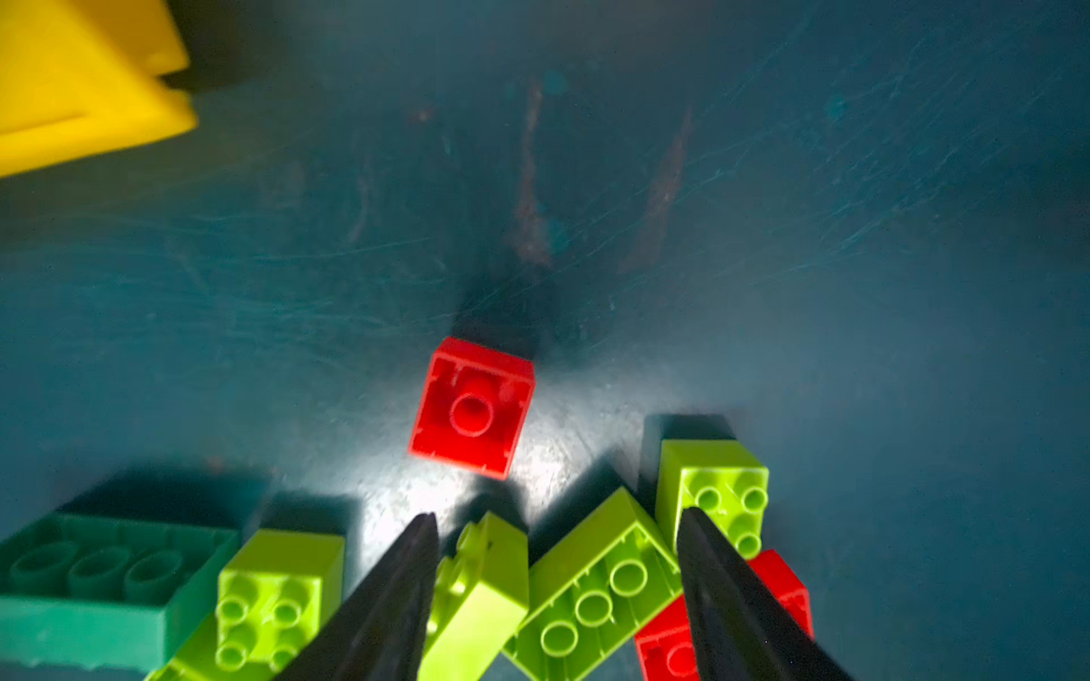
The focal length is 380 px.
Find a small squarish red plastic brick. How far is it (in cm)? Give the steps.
Position in the image: (478, 391)
Endpoints: (423, 393), (523, 421)
Size in pixels = √((523 − 423)² + (421 − 393)²) = 104 px
Actual size ≈ 3.3 cm
Depth = focal length × actual size ÷ size in pixels = 380 × 3.3 ÷ 104 = 12.1 cm
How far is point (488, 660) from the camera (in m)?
0.122
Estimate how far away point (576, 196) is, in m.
0.133
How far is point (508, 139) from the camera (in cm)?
12.8
